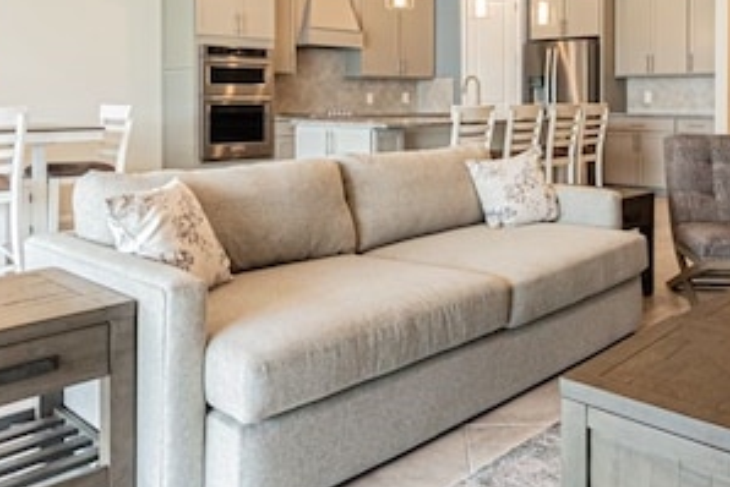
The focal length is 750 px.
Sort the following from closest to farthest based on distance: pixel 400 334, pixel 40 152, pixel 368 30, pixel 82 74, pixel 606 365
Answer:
1. pixel 606 365
2. pixel 400 334
3. pixel 40 152
4. pixel 82 74
5. pixel 368 30

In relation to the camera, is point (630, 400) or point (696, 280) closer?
point (630, 400)

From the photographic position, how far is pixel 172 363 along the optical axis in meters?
1.97

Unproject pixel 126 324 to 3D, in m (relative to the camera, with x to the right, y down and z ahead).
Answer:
(-0.57, 0.19, 2.01)

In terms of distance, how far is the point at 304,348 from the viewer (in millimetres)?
1976

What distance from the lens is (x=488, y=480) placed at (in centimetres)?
218

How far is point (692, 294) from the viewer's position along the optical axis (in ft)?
11.8

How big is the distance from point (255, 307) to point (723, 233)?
7.63ft

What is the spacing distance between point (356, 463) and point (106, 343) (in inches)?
28.9

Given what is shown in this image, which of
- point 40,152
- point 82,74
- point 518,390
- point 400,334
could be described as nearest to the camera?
point 400,334

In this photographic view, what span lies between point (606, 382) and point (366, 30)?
6.34 meters

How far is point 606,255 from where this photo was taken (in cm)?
292

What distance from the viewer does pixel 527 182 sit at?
3458 mm

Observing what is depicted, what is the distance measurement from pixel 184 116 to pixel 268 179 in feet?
12.6

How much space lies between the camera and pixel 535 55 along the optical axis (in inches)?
306

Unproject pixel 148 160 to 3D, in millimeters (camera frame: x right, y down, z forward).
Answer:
(-1804, -743, 6701)

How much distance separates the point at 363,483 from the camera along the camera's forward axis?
2241mm

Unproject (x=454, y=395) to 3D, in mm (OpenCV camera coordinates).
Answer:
(294, 469, 2431)

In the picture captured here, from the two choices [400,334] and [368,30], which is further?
[368,30]

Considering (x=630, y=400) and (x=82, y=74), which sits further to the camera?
(x=82, y=74)

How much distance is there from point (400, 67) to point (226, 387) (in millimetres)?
6331

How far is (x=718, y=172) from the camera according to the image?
3.79 m

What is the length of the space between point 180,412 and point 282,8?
217 inches
